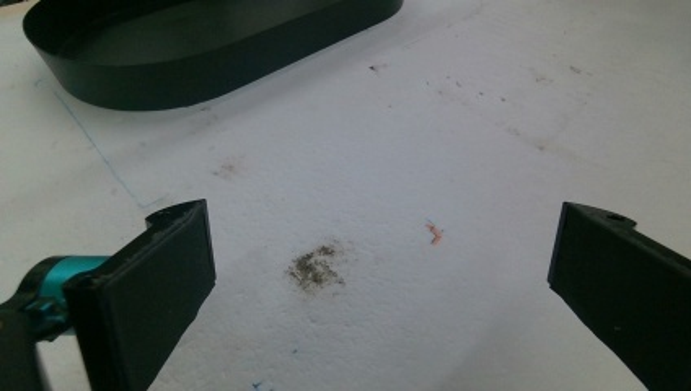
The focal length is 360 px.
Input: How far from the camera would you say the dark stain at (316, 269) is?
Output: around 15.0cm
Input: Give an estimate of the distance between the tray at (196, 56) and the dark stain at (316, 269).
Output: around 13.9cm
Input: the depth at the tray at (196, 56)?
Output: around 19.7cm
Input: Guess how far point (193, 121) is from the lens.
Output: around 20.9cm
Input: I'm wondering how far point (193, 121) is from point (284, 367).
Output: around 15.1cm
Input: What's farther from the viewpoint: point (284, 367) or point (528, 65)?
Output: point (528, 65)
